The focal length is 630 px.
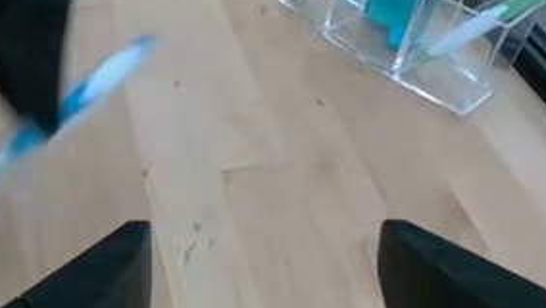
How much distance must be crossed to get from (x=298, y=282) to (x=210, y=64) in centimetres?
18.5

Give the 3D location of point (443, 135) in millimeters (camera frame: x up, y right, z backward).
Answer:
(12, 113, -434)

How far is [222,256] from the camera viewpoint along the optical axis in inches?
13.36

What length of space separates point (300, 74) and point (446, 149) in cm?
11.4

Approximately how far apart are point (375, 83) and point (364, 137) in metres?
0.060

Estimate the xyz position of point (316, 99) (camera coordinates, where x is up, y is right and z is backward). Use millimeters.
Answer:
(38, 29, -442)

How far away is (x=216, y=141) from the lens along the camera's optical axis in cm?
39.8

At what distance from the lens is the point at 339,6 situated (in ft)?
1.693

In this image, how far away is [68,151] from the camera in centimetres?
37.4

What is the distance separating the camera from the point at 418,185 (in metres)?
0.398

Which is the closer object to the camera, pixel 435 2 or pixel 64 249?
pixel 64 249

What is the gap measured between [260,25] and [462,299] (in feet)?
1.411

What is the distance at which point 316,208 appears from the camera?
373 mm

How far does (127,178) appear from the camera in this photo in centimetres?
36.7

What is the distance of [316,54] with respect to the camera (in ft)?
1.563

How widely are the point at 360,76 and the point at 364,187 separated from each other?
4.26 inches

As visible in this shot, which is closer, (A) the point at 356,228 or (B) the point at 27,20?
(B) the point at 27,20

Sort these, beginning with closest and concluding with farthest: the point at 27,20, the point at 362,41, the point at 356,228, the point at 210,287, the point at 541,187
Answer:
the point at 27,20 < the point at 210,287 < the point at 356,228 < the point at 541,187 < the point at 362,41

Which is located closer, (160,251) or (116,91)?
(160,251)

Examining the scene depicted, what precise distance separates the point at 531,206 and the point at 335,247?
13.3cm

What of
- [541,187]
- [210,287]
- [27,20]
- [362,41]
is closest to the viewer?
[27,20]

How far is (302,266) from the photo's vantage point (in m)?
0.344

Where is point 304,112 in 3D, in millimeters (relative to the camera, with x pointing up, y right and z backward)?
(28, 20, -430)
